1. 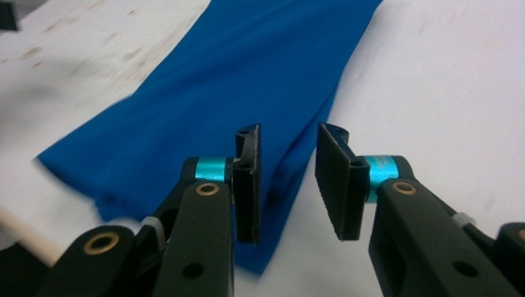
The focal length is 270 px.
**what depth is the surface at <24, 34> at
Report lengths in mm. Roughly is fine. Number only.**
437

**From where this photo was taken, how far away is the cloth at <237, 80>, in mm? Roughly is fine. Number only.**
202

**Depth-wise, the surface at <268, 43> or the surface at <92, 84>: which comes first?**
surface at <268, 43>

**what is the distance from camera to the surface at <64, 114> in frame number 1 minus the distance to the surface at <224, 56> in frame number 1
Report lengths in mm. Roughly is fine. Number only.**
33

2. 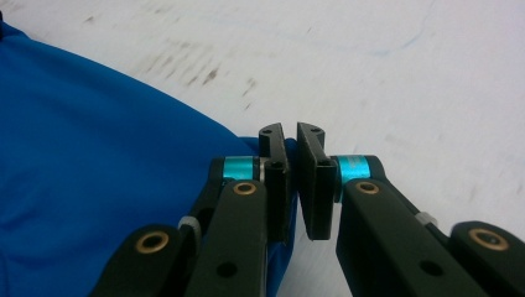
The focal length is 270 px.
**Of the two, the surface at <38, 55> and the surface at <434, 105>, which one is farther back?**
surface at <38, 55>

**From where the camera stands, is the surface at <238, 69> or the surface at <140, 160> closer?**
surface at <140, 160>

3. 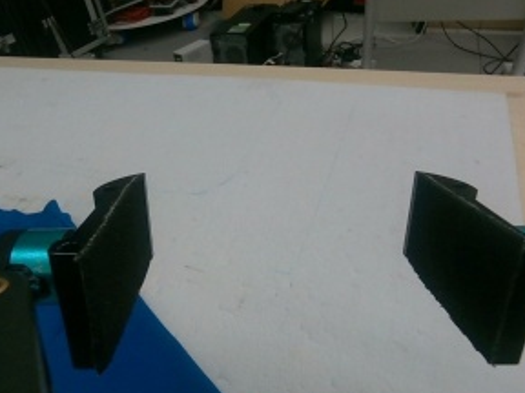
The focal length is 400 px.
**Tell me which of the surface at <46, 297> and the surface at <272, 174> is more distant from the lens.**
surface at <272, 174>

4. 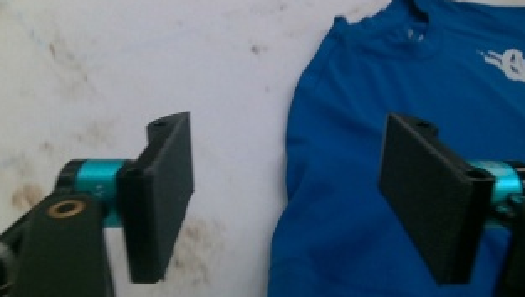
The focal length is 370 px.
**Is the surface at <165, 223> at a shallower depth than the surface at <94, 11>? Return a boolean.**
True

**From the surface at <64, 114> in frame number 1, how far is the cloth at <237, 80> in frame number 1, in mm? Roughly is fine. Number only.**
175

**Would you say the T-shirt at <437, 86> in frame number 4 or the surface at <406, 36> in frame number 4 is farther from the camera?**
surface at <406, 36> in frame number 4

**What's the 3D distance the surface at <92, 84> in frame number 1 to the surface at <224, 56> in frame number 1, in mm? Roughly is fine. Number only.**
151

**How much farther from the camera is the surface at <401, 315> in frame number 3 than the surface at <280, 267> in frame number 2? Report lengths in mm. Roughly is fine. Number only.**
103

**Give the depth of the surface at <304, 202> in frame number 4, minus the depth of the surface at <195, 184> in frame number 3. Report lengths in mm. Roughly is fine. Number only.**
-132

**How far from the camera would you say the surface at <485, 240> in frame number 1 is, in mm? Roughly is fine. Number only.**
60

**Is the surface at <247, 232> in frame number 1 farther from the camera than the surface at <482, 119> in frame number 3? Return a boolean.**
False

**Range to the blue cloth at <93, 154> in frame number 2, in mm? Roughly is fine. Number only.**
156

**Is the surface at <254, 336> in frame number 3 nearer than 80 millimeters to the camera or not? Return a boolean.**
False

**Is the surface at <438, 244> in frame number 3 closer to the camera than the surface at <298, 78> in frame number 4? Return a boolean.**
True

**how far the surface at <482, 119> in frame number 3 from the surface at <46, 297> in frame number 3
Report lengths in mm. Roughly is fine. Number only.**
355

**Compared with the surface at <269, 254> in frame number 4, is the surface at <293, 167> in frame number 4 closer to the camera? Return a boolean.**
False

